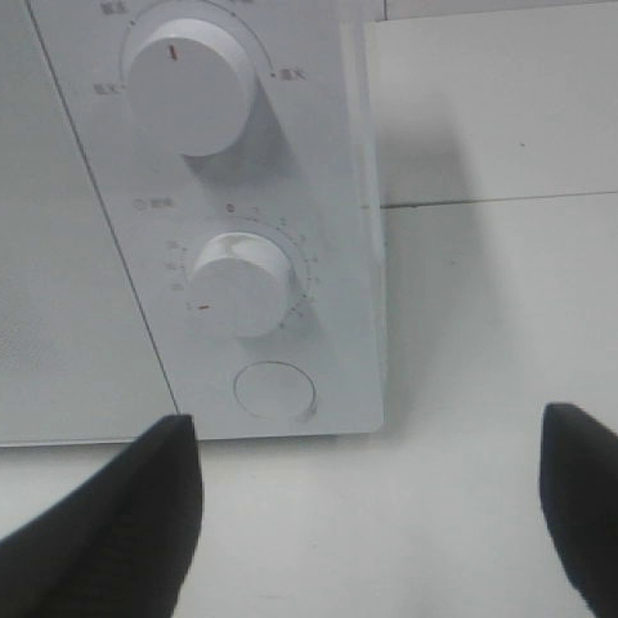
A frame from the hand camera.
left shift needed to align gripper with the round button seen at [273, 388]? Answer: yes
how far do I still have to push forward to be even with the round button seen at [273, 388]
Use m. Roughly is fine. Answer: 0.15 metres
